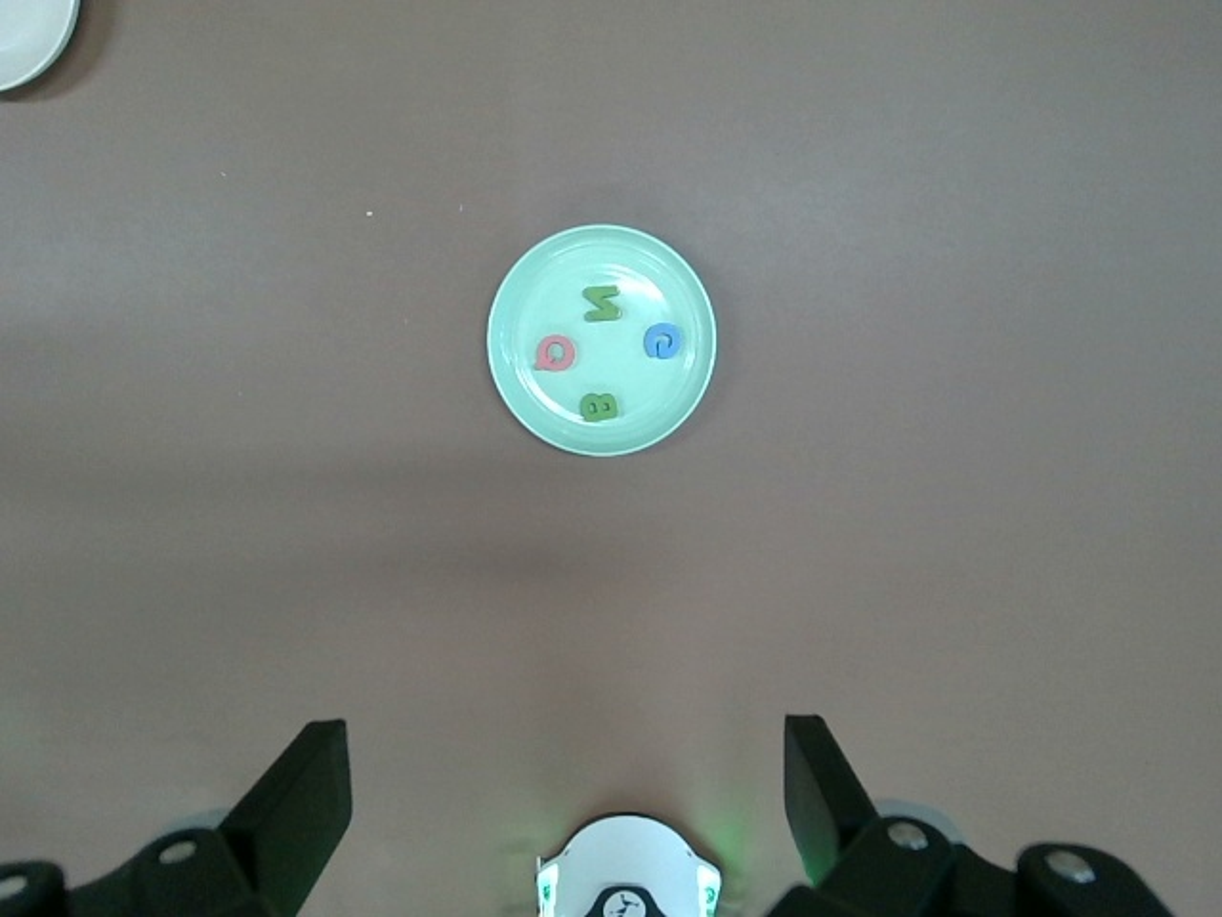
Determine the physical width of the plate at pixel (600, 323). 7.8 in
